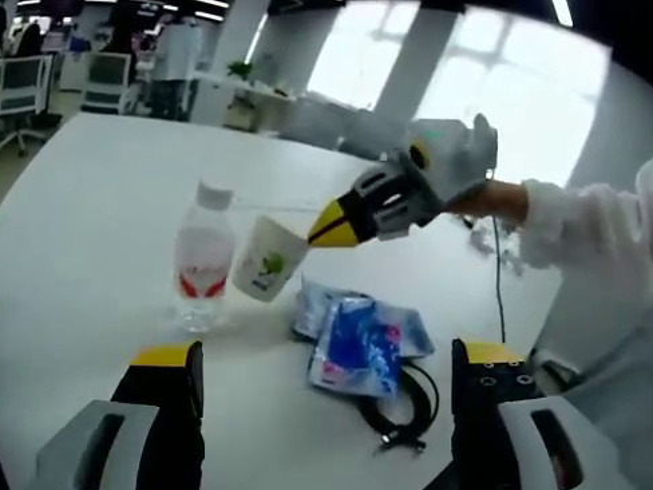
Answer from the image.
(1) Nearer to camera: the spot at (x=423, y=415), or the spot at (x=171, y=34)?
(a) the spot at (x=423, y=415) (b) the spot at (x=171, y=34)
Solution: (a)
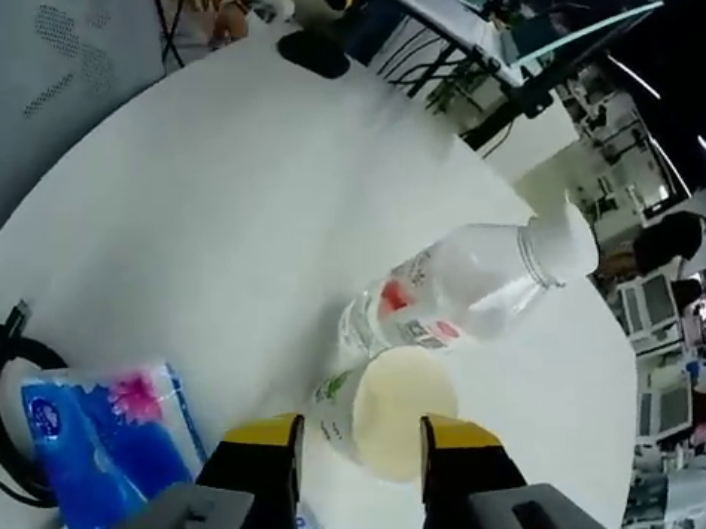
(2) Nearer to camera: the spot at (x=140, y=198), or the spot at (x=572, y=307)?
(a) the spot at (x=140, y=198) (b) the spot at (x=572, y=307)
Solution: (a)
